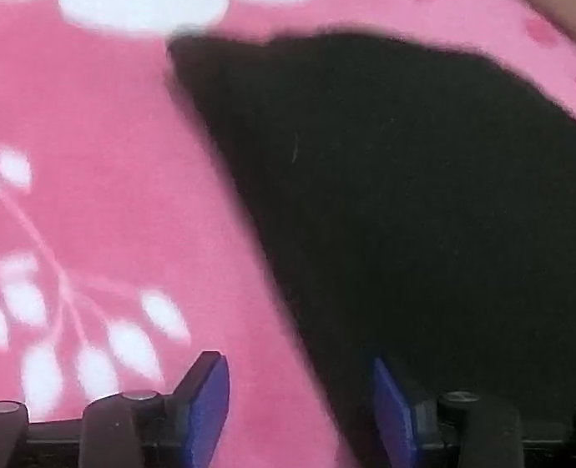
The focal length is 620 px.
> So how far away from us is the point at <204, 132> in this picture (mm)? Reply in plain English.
The range from the camera to the point at <204, 132> is 262 mm.
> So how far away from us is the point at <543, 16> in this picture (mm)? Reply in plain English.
The range from the camera to the point at <543, 16> is 552 mm.
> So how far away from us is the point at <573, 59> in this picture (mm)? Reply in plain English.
The range from the camera to the point at <573, 59> is 486 mm.
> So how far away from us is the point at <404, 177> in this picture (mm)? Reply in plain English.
The range from the camera to the point at <404, 177> is 252 mm.
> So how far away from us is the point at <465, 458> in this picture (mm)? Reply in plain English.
The range from the camera to the point at <465, 458> is 83 mm.
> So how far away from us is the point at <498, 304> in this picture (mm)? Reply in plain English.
The range from the camera to the point at <498, 304> is 220 mm.
